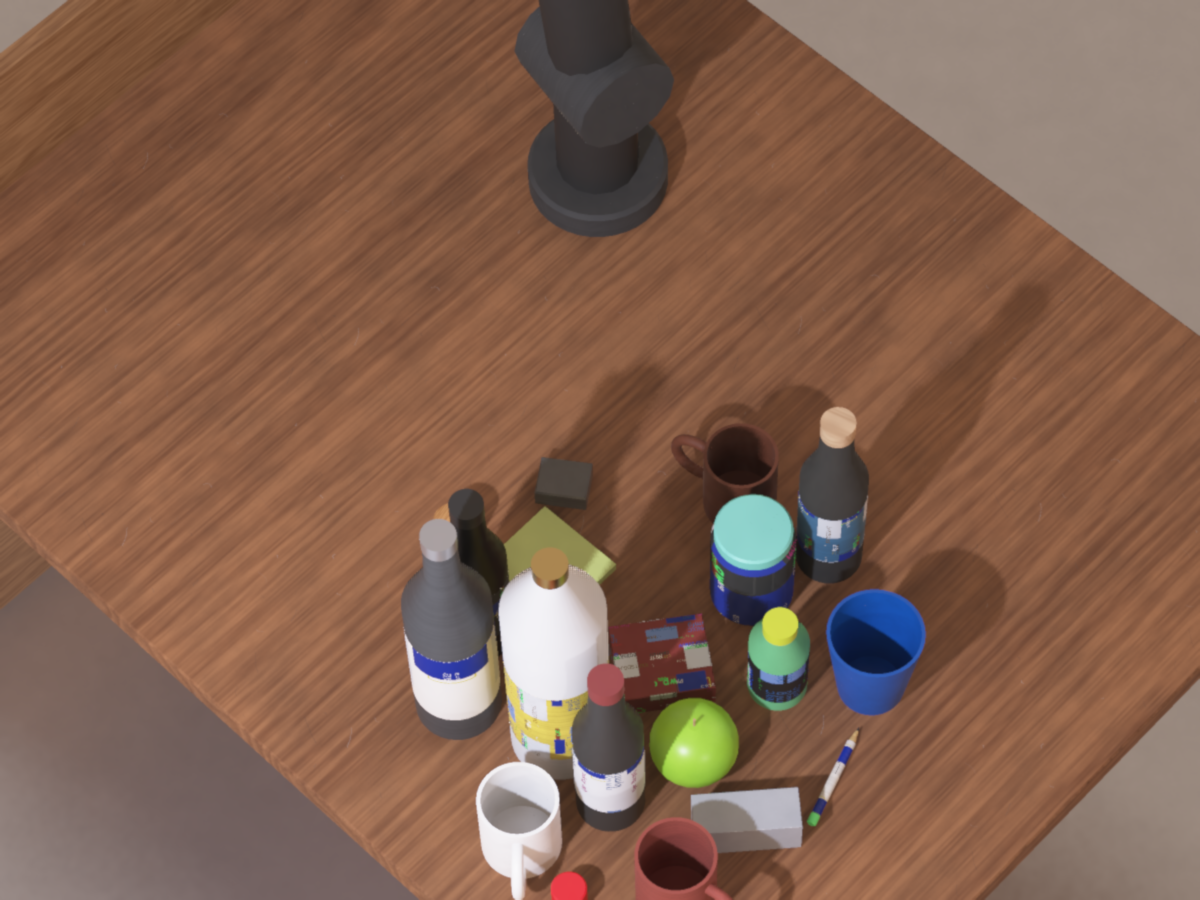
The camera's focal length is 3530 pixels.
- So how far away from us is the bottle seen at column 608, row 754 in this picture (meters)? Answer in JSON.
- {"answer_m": 2.91}
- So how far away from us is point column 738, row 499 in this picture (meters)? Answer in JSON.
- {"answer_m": 3.06}
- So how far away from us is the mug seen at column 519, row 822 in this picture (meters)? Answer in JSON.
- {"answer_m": 3.04}
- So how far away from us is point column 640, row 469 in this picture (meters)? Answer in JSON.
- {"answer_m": 3.21}
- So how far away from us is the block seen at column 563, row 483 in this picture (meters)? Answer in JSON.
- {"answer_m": 3.18}
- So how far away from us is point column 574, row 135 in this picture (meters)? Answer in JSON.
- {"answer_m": 3.25}
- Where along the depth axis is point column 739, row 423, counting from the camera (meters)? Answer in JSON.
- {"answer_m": 3.14}
